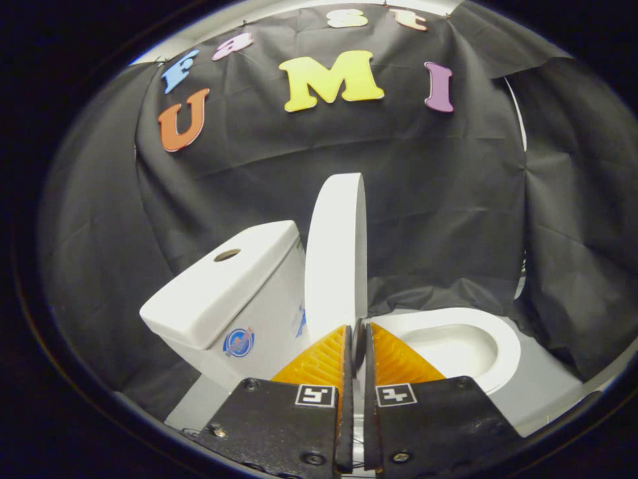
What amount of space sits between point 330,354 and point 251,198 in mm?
884

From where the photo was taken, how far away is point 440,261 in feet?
3.115

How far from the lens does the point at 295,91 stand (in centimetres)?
64.9

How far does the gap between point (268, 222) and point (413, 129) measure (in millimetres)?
789

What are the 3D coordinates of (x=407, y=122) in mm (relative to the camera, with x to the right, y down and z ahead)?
(337, -566, 709)

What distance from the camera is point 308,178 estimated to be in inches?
33.65

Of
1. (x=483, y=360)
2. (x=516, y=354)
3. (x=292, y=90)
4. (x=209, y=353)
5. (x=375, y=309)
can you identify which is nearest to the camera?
(x=209, y=353)

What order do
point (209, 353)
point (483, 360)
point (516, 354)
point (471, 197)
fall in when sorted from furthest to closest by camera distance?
1. point (471, 197)
2. point (483, 360)
3. point (516, 354)
4. point (209, 353)

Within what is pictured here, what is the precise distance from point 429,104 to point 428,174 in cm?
37.7

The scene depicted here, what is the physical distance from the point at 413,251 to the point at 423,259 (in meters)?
0.078

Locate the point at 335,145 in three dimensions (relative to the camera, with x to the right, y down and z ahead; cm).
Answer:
(4.9, -43.2, 78.2)

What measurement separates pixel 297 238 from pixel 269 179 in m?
0.501

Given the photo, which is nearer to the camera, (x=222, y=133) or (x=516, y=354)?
(x=516, y=354)

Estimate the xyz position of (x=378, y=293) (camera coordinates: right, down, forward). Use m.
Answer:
(0.312, 0.332, 1.088)

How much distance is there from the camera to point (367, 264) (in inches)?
40.55

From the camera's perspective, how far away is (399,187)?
33.61 inches

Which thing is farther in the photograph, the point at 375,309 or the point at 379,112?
the point at 375,309

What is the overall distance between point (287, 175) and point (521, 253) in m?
1.182

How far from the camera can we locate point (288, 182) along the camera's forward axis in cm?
86.3

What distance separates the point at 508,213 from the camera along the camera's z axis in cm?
68.4

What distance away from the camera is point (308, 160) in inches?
32.14

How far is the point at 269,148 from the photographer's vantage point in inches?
30.93

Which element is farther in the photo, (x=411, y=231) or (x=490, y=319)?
(x=411, y=231)
